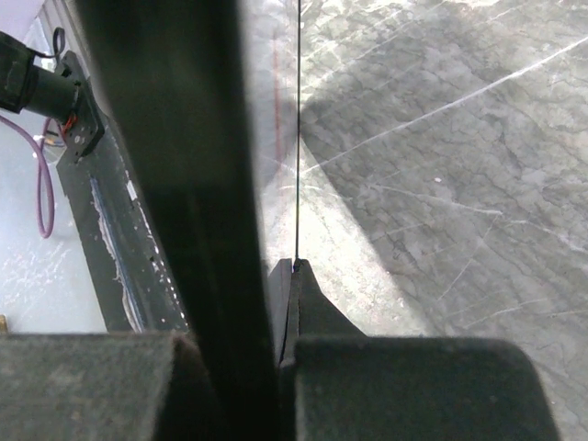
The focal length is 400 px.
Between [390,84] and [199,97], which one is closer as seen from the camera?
[199,97]

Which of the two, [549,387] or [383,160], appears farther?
[383,160]

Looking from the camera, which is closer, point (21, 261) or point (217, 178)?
point (217, 178)

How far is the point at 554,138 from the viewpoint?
0.772 ft

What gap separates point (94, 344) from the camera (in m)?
0.035

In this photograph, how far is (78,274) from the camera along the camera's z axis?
518 millimetres

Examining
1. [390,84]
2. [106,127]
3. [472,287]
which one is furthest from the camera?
[106,127]

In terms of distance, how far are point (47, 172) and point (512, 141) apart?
636mm

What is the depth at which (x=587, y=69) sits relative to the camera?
9.08 inches

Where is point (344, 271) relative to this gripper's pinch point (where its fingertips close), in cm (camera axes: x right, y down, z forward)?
(4.0, 2.1, 15.3)

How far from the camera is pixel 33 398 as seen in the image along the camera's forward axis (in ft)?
0.106

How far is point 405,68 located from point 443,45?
1.19 inches

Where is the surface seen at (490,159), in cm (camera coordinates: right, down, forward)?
(12.8, -4.0, 25.5)

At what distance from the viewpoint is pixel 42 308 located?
1.848ft

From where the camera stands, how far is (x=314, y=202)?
328 millimetres

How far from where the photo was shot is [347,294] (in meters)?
0.299

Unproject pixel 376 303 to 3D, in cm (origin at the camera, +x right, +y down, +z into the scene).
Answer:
(5.9, 6.0, 28.4)

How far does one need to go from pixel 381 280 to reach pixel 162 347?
263mm

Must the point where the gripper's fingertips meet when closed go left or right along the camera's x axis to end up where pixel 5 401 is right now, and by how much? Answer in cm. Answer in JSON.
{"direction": "left", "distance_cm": 2.1}

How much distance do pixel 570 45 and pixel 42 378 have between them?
30.4 cm

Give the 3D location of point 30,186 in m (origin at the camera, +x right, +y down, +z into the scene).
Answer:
(-0.424, -0.054, 0.647)

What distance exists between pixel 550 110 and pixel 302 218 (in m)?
0.189

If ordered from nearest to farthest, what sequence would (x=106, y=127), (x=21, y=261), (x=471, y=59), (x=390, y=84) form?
(x=471, y=59)
(x=390, y=84)
(x=106, y=127)
(x=21, y=261)

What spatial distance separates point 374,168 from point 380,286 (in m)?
0.088

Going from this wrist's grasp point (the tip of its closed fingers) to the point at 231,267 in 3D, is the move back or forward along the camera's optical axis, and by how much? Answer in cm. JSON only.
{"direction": "back", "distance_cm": 10.1}

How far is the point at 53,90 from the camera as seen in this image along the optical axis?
550 mm

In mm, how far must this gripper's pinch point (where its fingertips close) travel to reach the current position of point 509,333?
163
